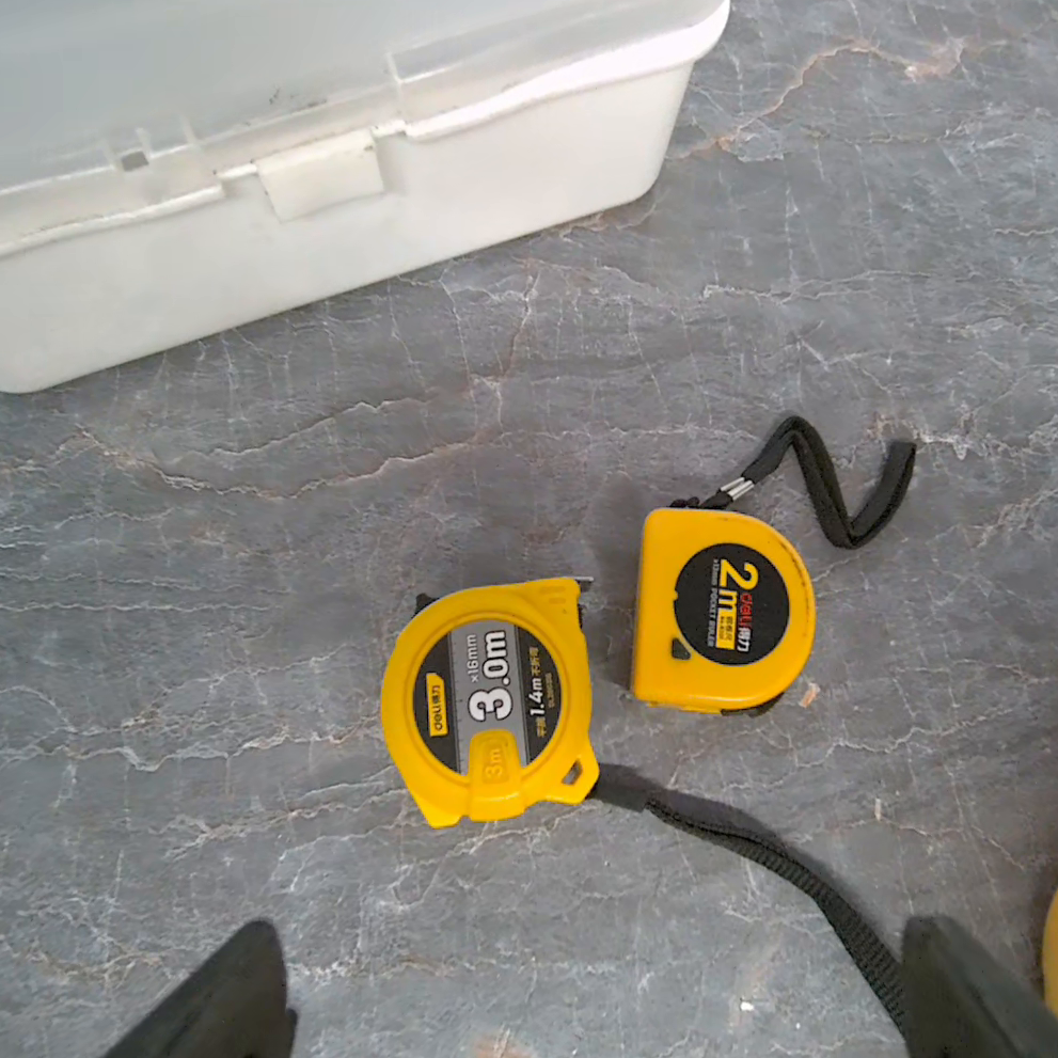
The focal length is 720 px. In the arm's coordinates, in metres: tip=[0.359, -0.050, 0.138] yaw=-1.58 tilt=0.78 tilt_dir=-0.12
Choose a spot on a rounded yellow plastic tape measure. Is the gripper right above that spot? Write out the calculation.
Rounded yellow plastic tape measure: at (487, 673)
Going straight down, the gripper lands at: (542, 875)
Offset right in the image ≈ -0.017 m
Offset up in the image ≈ 0.051 m
Image right, in the arm's axes = (cos(yaw), sin(yaw)) = (cos(-1.58), sin(-1.58)) = (-0.009, -1.000)
Image up, in the arm's axes = (-sin(yaw), cos(yaw)) = (1.000, -0.009)
Move = offset right · image right + offset up · image up = -0.017 · (-0.009, -1.000) + 0.051 · (1.000, -0.009) = (0.051, 0.017) m
Goal = tip + move = (0.359, -0.050) + (0.051, 0.017) = (0.410, -0.033) m
Distance to move = √(0.051² + 0.017²) = 0.054 m
Lined up (within 0.02 m)? 0.054 ≥ 0.02, so no
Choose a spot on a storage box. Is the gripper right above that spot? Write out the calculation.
Storage box: at (74, 152)
Going straight down, the gripper lands at: (542, 875)
Offset right in the image ≈ -0.115 m
Offset up in the image ≈ 0.155 m
Image right, in the arm's axes = (cos(yaw), sin(yaw)) = (cos(-1.58), sin(-1.58)) = (-0.009, -1.000)
Image up, in the arm's axes = (-sin(yaw), cos(yaw)) = (1.000, -0.009)
Move = offset right · image right + offset up · image up = -0.115 · (-0.009, -1.000) + 0.155 · (1.000, -0.009) = (0.156, 0.114) m
Goal = tip + move = (0.359, -0.050) + (0.156, 0.114) = (0.515, 0.064) m
Distance to move = √(0.156² + 0.114²) = 0.193 m
Lined up (within 0.02 m)? 0.193 ≥ 0.02, so no
